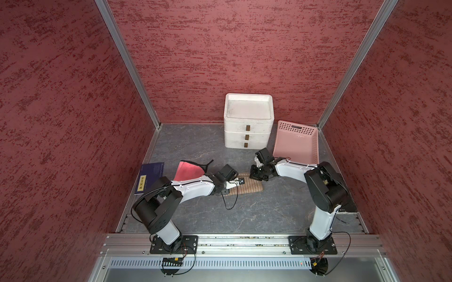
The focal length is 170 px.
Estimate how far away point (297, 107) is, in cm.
116.2
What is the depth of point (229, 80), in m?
0.995
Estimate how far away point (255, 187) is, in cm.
90.6
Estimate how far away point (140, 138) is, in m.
1.062
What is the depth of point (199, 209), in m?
0.855
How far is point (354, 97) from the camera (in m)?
0.936
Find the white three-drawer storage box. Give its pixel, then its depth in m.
(249, 119), 0.916 m
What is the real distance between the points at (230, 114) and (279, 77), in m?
0.363
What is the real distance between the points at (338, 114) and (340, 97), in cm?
10.7
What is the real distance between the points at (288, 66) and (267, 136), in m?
0.402
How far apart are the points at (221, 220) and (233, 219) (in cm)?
5.9
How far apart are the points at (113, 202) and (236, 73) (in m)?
0.907
